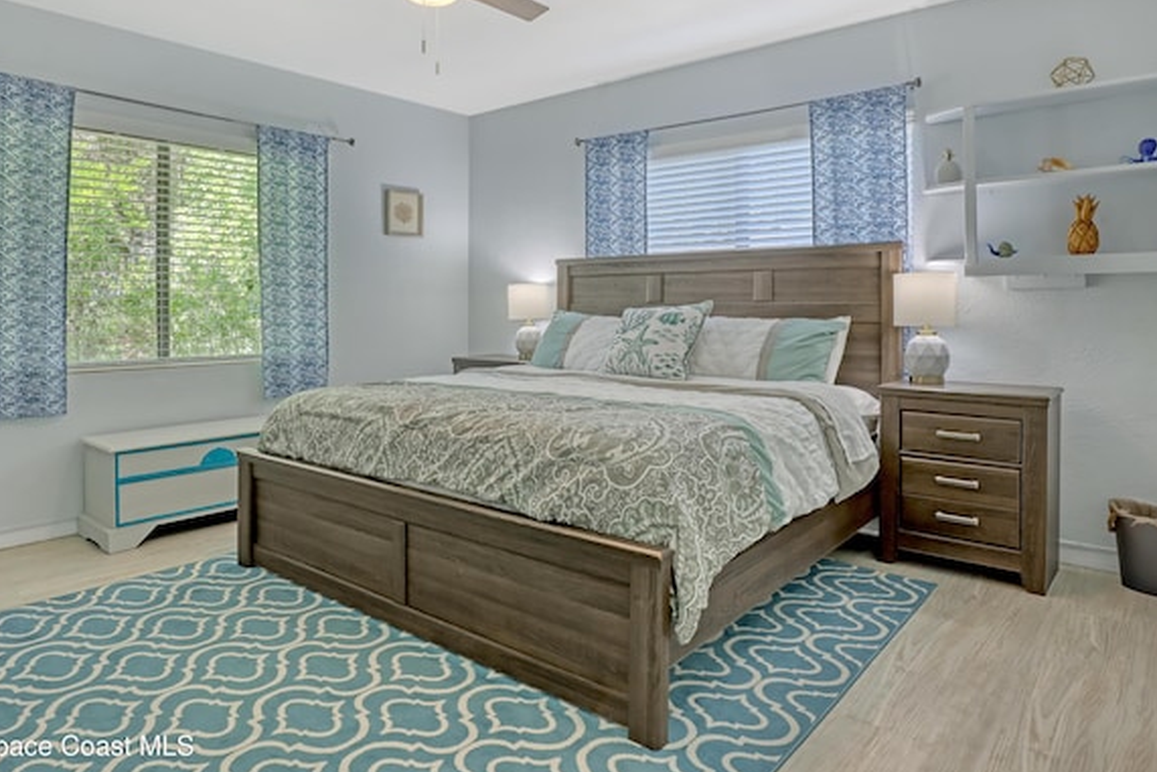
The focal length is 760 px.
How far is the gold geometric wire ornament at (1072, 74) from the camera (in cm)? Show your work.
Endpoints: (1049, 74), (1094, 69)
Real size ≈ 19.8 cm
Size in pixels = √((1094 - 1049)² + (74 - 69)²) = 45 px
Distance = focal length · real size / size in pixels = 760 · 19.8 / 45 = 334.4 cm
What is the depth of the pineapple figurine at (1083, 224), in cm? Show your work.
Endpoints: (1083, 194), (1083, 255)
Real size ≈ 25.9 cm
Size in pixels = 255 - 194 = 61 px
Distance = focal length · real size / size in pixels = 760 · 25.9 / 61 = 322.7 cm
